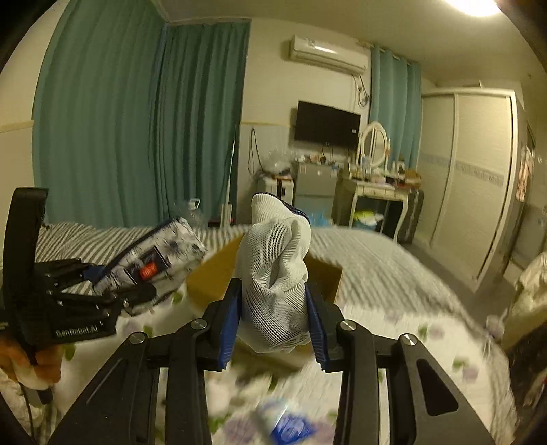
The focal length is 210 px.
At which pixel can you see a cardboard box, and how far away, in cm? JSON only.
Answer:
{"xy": [219, 270], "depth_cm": 38.0}

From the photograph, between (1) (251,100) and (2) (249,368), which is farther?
(1) (251,100)

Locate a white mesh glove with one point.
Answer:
(277, 274)

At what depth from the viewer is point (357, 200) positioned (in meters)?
2.130

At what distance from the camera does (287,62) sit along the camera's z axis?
1691mm

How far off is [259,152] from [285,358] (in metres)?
2.027

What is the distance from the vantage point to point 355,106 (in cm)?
194.5

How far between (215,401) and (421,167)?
9.735 ft

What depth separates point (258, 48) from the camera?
159.6 cm

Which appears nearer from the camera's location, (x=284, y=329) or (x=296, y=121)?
(x=284, y=329)

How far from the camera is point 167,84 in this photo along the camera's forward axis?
1.579m

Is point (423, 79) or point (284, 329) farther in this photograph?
point (423, 79)

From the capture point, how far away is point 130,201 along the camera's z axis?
4.834 feet

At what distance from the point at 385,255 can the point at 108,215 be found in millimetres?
1608

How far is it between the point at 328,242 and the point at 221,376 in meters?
0.517

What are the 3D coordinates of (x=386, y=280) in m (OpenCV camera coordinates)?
(0.301, 0.136, 0.489)

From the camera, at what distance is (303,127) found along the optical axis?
194.1cm

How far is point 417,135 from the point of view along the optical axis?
2051 mm

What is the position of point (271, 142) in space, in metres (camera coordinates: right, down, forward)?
(-0.011, -0.880, 2.016)
